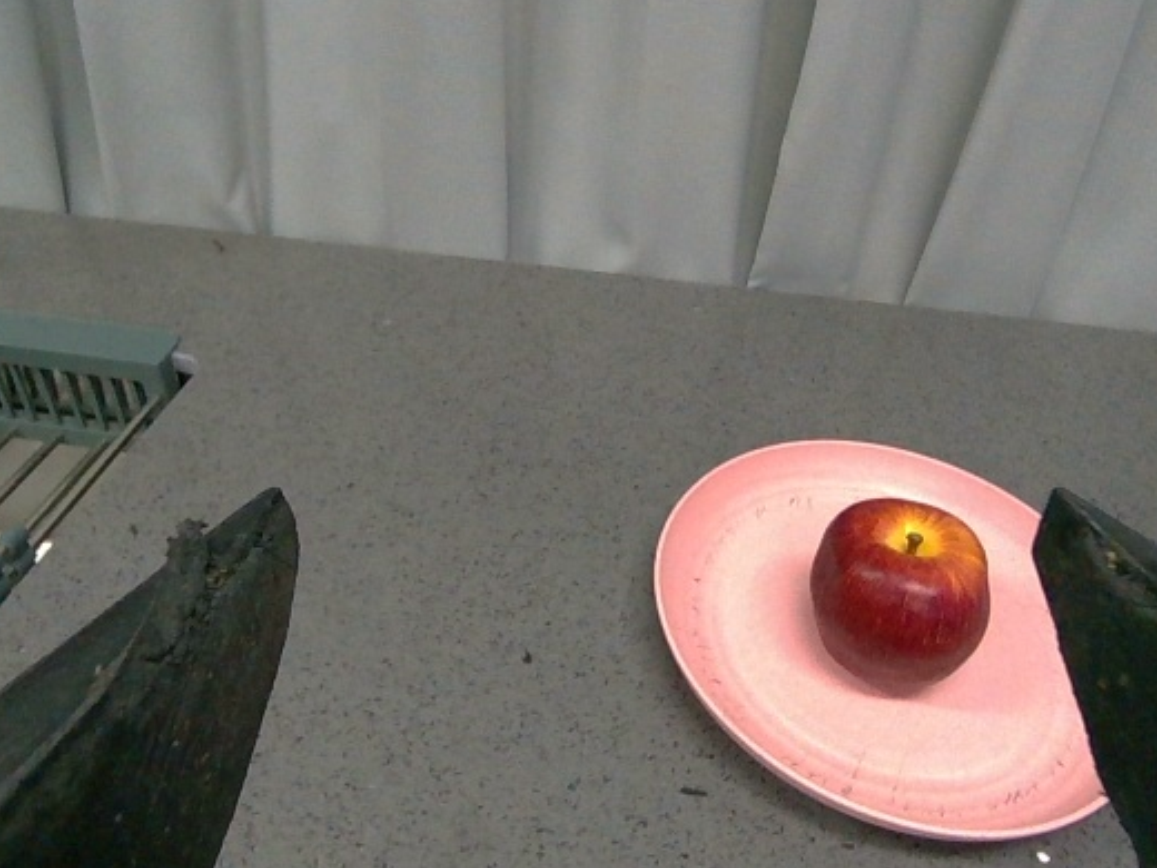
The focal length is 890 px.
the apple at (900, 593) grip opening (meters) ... 0.072
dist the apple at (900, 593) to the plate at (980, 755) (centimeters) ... 8.5
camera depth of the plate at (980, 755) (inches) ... 14.9
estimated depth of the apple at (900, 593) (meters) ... 0.367
